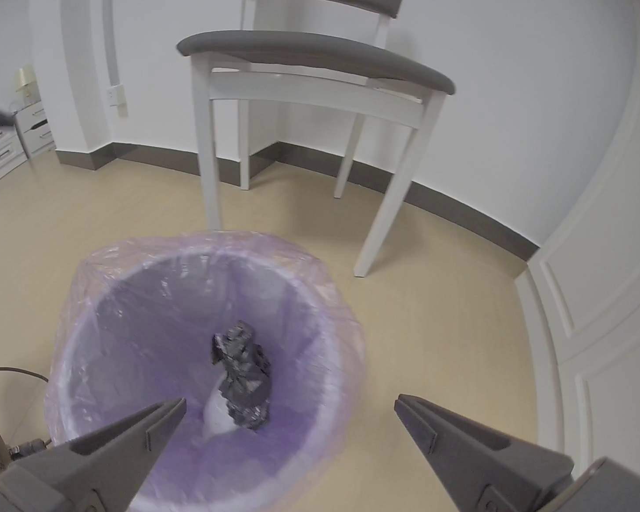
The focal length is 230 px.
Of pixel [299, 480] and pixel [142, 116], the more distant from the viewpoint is pixel [142, 116].
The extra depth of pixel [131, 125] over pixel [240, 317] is 19.1 in.
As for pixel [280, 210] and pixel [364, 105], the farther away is pixel [280, 210].
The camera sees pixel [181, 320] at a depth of 8.5 in.
